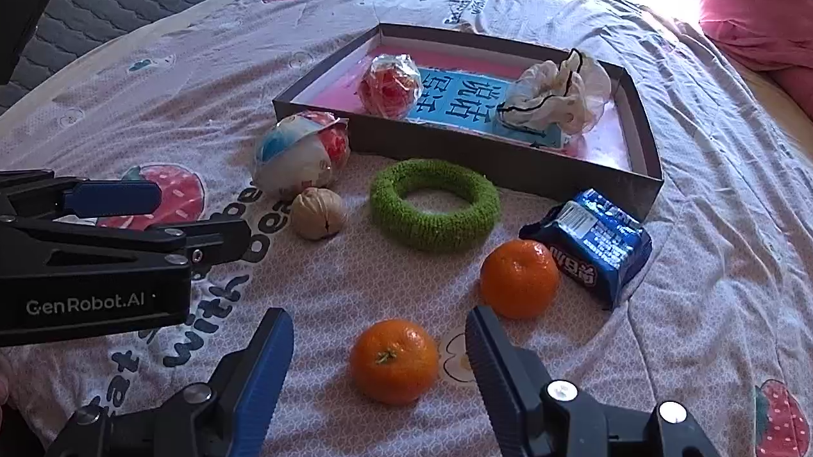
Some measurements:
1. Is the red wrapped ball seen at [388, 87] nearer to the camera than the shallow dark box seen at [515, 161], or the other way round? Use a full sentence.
Weighing the shallow dark box seen at [515, 161] against the red wrapped ball seen at [388, 87] for camera distance, the nearer is the shallow dark box.
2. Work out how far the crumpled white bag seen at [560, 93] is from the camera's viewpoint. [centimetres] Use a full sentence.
The z-distance from the camera to the crumpled white bag seen at [560, 93] is 28.4 centimetres.
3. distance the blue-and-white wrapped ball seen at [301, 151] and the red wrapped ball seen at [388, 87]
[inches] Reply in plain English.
Straight-line distance, the blue-and-white wrapped ball seen at [301, 151] to the red wrapped ball seen at [388, 87]: 3.9 inches.
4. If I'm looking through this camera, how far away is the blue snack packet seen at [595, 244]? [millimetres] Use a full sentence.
Relative to the camera, the blue snack packet seen at [595, 244] sits at a depth of 193 millimetres.
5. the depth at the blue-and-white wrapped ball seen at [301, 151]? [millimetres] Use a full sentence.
Relative to the camera, the blue-and-white wrapped ball seen at [301, 151] sits at a depth of 228 millimetres.
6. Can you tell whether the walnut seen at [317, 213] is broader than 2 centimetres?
yes
